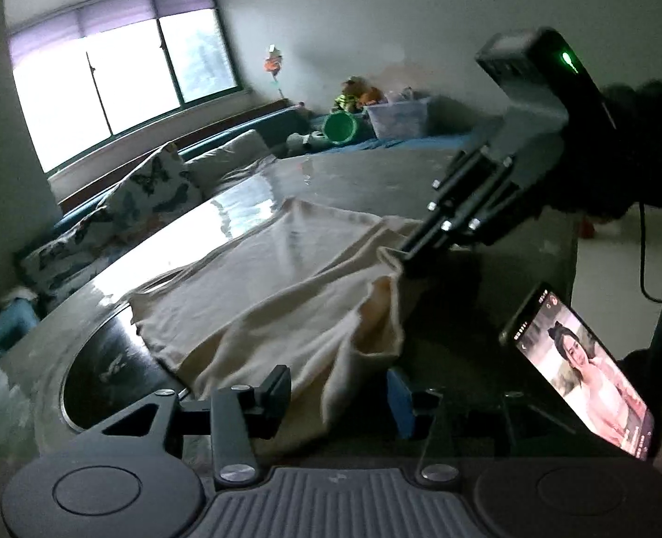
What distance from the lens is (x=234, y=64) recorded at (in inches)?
106.92

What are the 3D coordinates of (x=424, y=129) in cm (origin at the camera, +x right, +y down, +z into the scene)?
(54.2, -82.9, 186.0)

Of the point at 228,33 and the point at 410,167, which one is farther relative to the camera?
the point at 228,33

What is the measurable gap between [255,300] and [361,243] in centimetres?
11.5

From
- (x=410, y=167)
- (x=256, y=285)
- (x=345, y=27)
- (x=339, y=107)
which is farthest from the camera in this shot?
(x=339, y=107)

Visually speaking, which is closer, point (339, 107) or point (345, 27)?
point (345, 27)

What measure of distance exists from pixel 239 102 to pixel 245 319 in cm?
306.0

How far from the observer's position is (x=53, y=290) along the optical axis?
1.221m

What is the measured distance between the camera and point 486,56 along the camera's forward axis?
0.197 m

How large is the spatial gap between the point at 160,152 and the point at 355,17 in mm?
1512

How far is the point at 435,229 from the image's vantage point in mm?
245

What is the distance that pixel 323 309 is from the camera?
10.08 inches

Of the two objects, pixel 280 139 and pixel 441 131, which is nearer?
pixel 441 131

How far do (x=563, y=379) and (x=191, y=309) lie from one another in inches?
13.02

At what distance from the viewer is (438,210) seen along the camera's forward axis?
26.2 cm

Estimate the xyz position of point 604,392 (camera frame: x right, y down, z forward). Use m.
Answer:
(0.159, 0.069, 0.143)

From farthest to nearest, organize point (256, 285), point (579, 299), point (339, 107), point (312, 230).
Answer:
point (339, 107) → point (579, 299) → point (312, 230) → point (256, 285)

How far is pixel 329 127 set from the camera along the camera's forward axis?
2.196 m

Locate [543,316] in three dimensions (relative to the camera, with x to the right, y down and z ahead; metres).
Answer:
(0.131, 0.028, 0.182)

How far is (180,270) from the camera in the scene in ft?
1.384

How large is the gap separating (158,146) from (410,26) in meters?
2.002

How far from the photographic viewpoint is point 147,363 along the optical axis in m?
0.272

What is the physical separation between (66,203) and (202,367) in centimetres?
216.3
